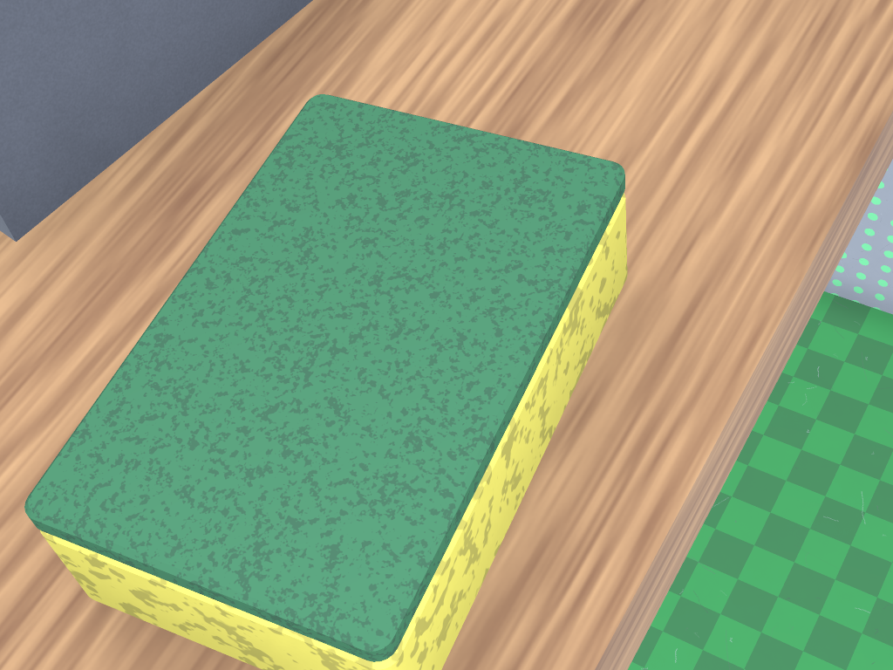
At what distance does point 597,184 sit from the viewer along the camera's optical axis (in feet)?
0.841

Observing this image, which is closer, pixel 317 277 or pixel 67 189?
pixel 317 277

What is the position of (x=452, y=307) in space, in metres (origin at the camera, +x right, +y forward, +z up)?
(0.001, 0.242, 0.005)

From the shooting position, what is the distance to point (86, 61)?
1.002ft

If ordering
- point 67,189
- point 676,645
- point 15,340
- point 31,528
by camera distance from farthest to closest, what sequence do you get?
point 676,645 → point 67,189 → point 15,340 → point 31,528

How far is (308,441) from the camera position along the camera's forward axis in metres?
0.228

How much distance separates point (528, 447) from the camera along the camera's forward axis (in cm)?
24.7

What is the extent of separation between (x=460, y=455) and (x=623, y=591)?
0.044 metres

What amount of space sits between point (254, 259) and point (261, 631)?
0.073 m

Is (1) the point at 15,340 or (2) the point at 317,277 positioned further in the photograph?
(1) the point at 15,340

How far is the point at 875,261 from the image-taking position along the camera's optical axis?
1.321 m

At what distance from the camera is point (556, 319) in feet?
0.792

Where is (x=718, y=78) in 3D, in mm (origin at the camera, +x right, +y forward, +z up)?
(65, 318, 62)

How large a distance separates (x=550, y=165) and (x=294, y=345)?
63 mm

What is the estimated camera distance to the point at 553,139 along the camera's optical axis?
12.33 inches

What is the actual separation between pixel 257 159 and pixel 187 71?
0.032 meters

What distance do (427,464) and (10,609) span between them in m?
0.092

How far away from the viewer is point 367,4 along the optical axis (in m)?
0.352

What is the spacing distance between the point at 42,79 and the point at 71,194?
0.108 ft

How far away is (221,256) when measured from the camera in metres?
0.257

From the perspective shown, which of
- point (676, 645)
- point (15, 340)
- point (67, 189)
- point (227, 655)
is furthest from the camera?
point (676, 645)

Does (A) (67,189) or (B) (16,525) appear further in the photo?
(A) (67,189)

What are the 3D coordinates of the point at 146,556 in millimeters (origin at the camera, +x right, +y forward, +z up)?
(-50, 219, -37)
